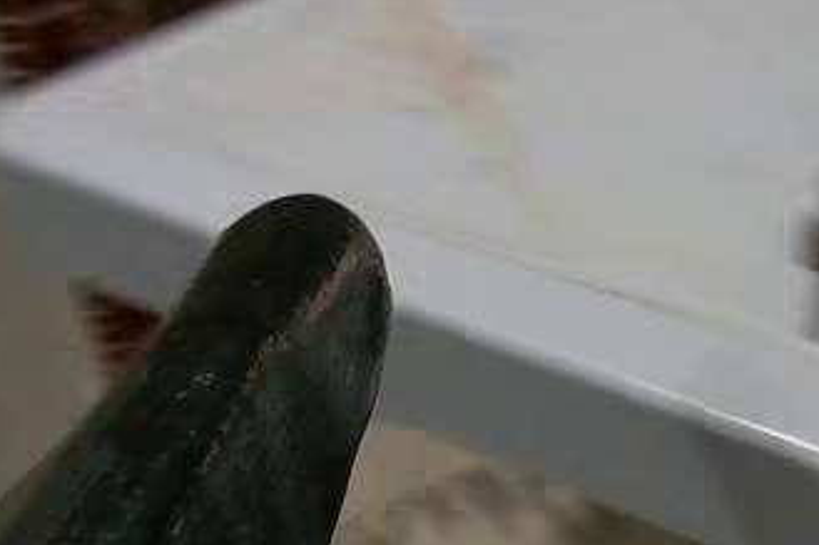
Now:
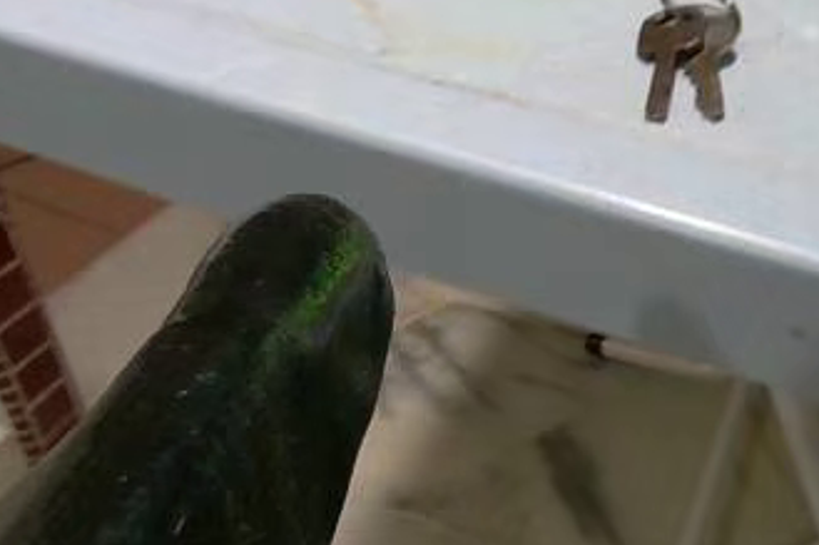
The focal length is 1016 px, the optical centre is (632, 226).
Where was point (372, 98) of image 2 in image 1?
[530, 306]
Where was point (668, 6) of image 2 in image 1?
out of view
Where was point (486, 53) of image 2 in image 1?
[645, 256]
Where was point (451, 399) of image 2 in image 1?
[578, 525]
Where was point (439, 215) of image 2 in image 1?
[592, 434]
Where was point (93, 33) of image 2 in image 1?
hidden
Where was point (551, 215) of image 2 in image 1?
[709, 448]
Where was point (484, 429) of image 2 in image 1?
out of view
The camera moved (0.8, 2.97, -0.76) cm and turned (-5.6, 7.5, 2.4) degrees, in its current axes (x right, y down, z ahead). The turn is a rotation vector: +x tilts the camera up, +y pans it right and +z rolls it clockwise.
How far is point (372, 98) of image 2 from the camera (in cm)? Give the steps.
Match in image 1: (530, 306)
Lens distortion: small
Without the rotation = (530, 306) rotated by (5.6, -7.5, -2.4) degrees = (395, 214)
Parallax in y = 214 - 98 = 116 px
Pixels from centre = 214 - 226 = -12 px
Depth = (focal length * move down - pixels from centre * move ahead) / parallax = (1016 * 2.97 - (-12) * (-0.76)) / 116 = (3017.52 - 9.12) / 116 = 3008.4 / 116 = 25.9 cm
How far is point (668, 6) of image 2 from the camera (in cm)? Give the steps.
Match in image 1: out of view, so can't triangulate
Depth by eye ~ 31.0 cm
